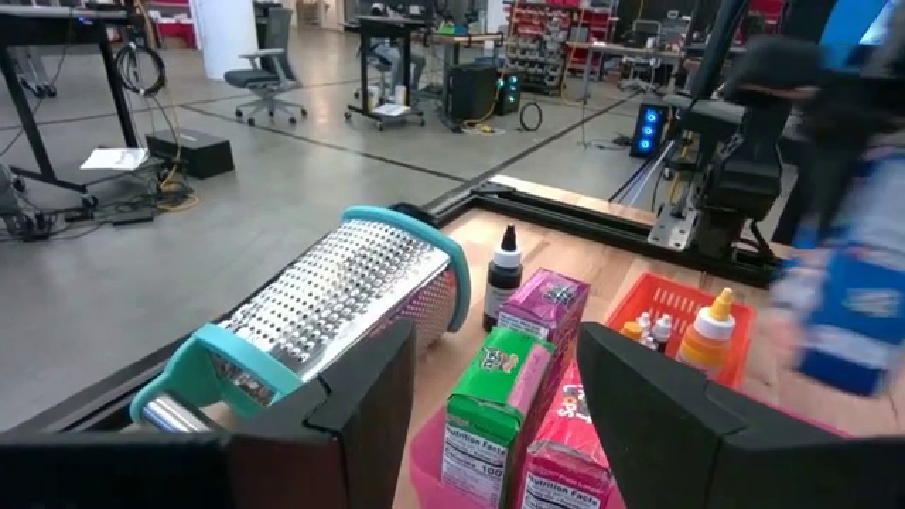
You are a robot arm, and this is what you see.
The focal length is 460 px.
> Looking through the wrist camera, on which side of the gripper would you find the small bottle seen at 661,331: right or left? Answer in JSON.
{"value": "right"}
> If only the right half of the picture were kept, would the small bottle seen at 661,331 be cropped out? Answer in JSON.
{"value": "no"}
